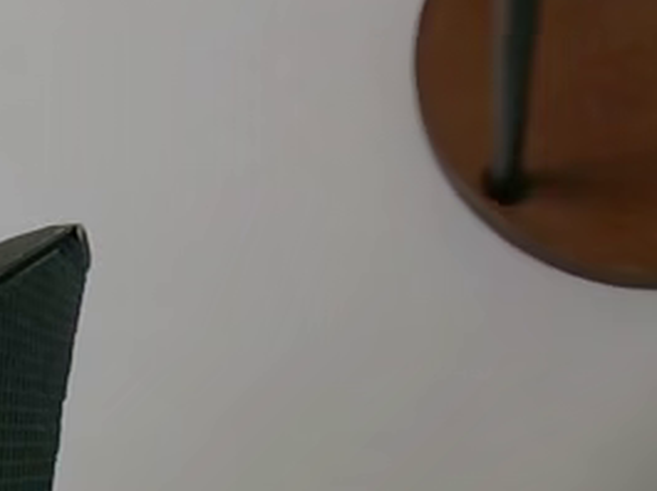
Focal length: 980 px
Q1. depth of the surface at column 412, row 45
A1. About 238 mm from the camera.

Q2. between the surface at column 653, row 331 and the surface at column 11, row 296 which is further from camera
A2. The surface at column 653, row 331 is farther.

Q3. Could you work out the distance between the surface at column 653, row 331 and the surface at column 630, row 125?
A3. Roughly 48 mm in a straight line.

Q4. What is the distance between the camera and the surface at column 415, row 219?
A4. Estimated at 225 mm.

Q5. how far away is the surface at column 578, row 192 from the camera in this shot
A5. Somewhere near 218 mm.

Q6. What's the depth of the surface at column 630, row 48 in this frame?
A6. I'd estimate 229 mm.

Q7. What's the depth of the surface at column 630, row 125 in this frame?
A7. Approximately 223 mm.

